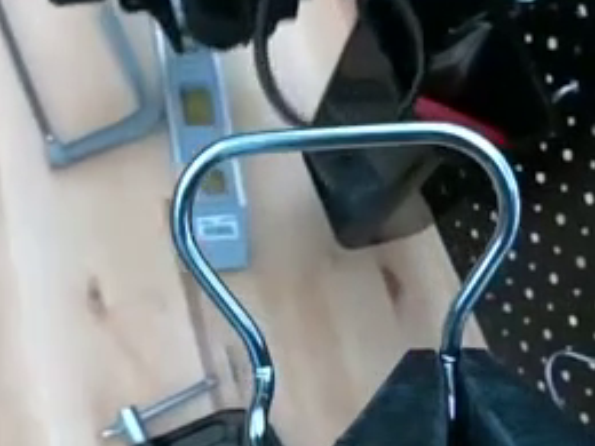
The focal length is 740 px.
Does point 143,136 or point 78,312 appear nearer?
point 78,312

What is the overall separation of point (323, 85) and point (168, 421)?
10.46 inches

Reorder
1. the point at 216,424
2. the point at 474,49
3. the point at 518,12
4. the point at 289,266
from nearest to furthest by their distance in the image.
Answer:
the point at 474,49
the point at 518,12
the point at 216,424
the point at 289,266

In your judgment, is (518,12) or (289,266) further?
(289,266)

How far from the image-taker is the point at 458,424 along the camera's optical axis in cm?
8.6

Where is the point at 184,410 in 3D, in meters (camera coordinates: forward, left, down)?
(0.439, 0.065, 0.110)

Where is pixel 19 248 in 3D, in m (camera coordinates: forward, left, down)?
(0.458, 0.163, 0.015)

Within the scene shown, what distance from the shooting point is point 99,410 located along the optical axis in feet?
1.41

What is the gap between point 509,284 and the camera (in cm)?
43.9

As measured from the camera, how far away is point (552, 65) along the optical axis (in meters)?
0.37

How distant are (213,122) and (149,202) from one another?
0.228 feet

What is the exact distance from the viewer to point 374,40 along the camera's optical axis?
349 millimetres

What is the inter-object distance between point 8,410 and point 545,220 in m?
0.31

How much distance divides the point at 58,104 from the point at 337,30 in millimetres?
213

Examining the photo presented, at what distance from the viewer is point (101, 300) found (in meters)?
0.46

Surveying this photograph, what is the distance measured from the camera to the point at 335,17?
0.58 m

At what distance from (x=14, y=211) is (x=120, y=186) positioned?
63 millimetres

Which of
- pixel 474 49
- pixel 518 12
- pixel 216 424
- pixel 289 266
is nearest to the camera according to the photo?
pixel 474 49

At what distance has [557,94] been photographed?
0.37 meters

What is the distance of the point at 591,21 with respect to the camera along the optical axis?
0.34m

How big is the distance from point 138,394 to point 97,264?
0.08 metres

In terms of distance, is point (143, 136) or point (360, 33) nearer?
point (360, 33)

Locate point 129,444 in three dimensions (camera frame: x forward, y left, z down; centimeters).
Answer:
(42.4, 9.3, 12.5)
